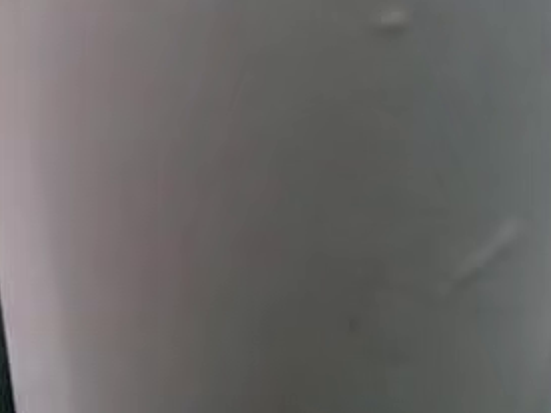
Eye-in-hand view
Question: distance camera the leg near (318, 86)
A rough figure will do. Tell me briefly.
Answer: I'd say 0.05 m.

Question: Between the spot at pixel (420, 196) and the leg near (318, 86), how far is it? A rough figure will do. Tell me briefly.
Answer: I'd say 0.01 m.

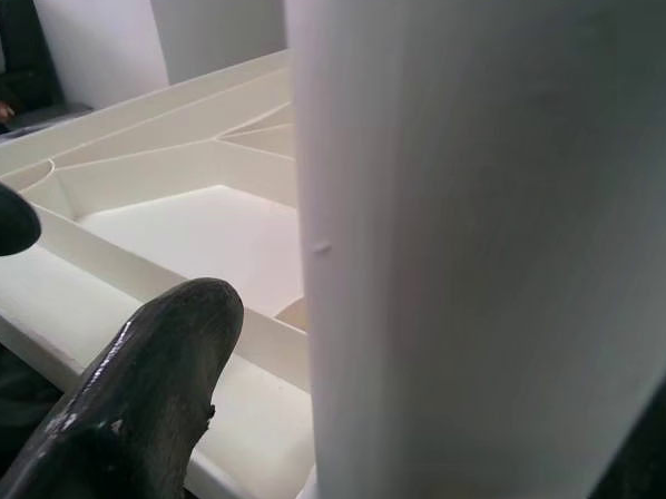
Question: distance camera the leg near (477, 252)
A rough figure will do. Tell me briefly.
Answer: I'd say 0.05 m.

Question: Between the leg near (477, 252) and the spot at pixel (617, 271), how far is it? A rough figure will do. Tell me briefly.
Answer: I'd say 0.02 m.

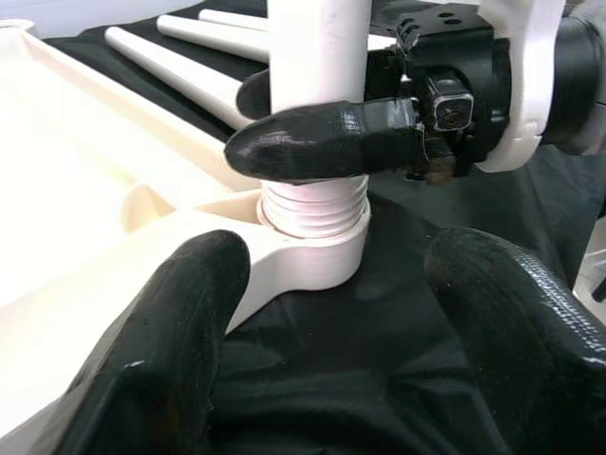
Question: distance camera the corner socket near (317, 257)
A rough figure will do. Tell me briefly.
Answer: I'd say 0.18 m.

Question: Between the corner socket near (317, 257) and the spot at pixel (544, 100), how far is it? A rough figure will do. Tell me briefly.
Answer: I'd say 0.11 m.

